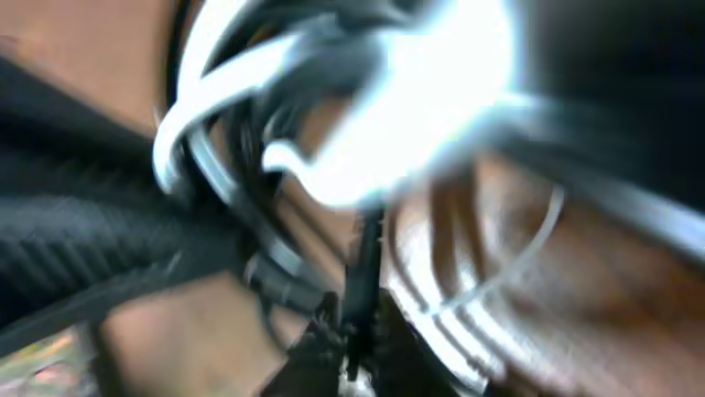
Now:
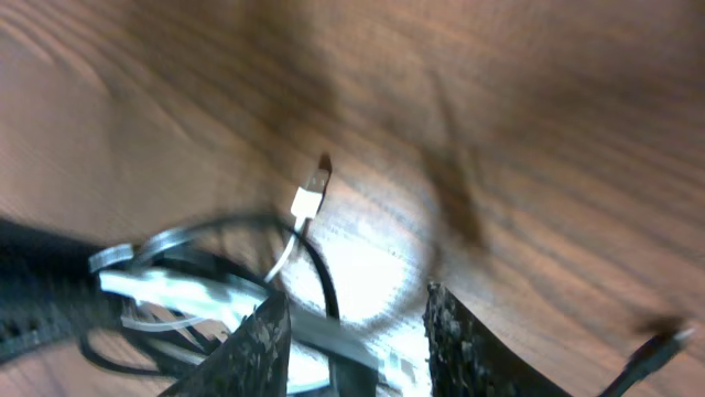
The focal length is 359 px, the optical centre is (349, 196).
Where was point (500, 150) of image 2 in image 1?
out of view
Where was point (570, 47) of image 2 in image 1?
out of view
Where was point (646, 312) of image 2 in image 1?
out of view
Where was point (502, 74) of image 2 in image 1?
out of view
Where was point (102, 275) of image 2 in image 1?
moved
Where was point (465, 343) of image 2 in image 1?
on the gripper
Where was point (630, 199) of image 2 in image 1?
out of view
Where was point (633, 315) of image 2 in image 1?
out of view
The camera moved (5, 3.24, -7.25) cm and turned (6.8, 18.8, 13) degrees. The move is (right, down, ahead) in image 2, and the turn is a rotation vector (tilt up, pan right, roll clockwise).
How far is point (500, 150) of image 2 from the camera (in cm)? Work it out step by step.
Match in image 1: out of view, so can't triangulate
Depth ≈ 16.5 cm
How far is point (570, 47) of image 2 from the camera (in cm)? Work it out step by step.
Match in image 1: out of view, so can't triangulate
Depth ≈ 15.3 cm
